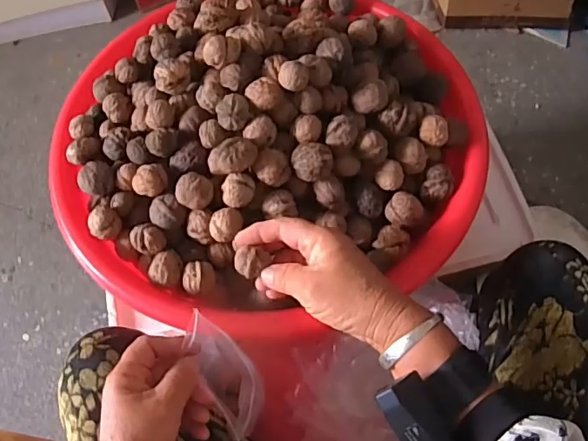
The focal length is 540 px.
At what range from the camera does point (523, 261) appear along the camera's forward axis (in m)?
0.515

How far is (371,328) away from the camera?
1.295 feet

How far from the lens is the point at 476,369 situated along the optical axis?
0.372 meters

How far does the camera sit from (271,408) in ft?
1.811

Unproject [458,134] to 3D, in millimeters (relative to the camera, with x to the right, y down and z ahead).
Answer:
(178, -96, 560)

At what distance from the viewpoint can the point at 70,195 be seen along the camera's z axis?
53.6 cm

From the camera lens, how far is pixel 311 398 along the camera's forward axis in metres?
0.562

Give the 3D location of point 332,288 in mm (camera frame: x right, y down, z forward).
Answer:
(29, 51, 399)

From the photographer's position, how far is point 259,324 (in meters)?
0.512

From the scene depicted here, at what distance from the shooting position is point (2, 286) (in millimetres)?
1027

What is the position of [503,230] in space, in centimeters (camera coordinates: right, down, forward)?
(27.7, 0.9, 67.1)

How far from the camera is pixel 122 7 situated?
1435 millimetres
